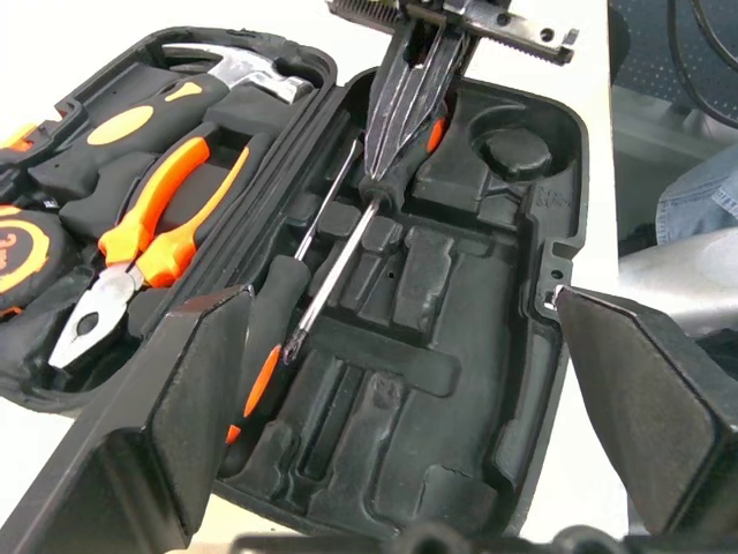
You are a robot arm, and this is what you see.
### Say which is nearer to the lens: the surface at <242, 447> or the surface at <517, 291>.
the surface at <242, 447>

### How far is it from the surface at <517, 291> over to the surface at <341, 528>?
124 mm

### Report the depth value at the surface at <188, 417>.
68 mm

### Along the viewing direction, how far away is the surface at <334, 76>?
272 mm

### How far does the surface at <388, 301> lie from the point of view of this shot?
202 mm

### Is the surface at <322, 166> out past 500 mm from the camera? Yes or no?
no

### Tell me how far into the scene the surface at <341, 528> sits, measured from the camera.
147 mm

